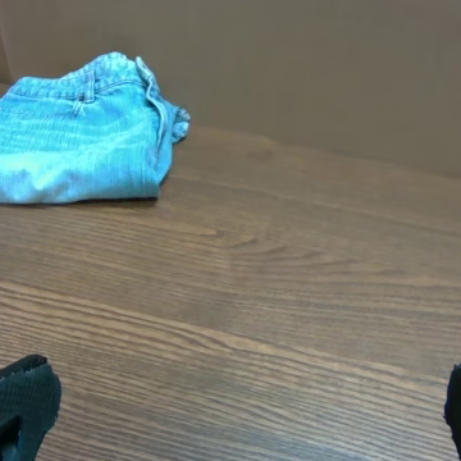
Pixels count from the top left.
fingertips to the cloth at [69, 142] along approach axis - 37.5 cm
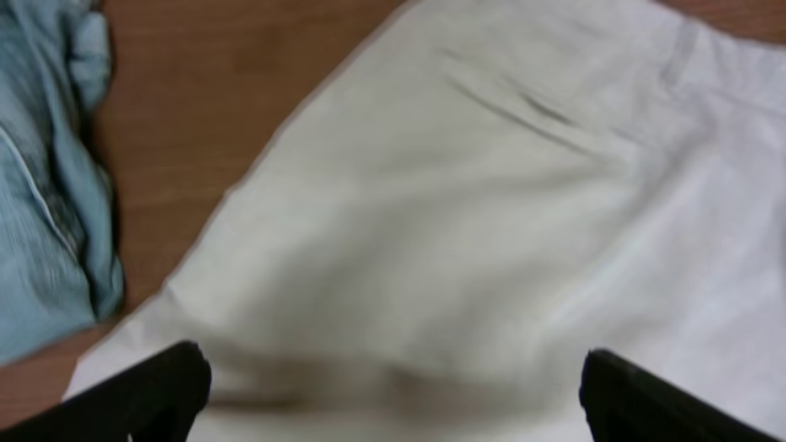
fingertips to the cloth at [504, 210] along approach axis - 16.2 cm
